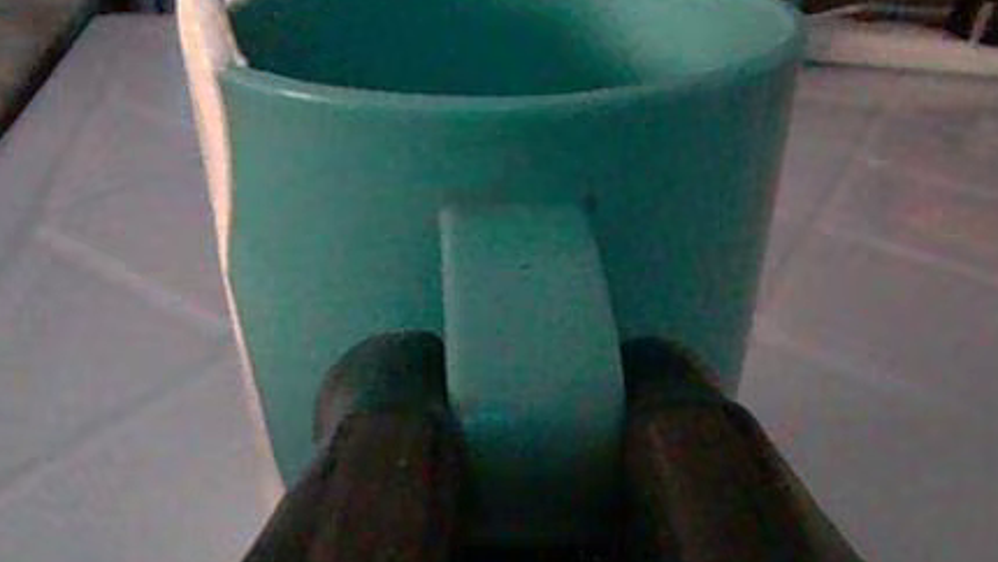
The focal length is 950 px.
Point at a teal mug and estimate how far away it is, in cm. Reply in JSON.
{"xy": [507, 159], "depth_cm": 9.0}
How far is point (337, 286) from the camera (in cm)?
10.4
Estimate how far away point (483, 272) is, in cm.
8.5
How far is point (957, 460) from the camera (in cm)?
22.8
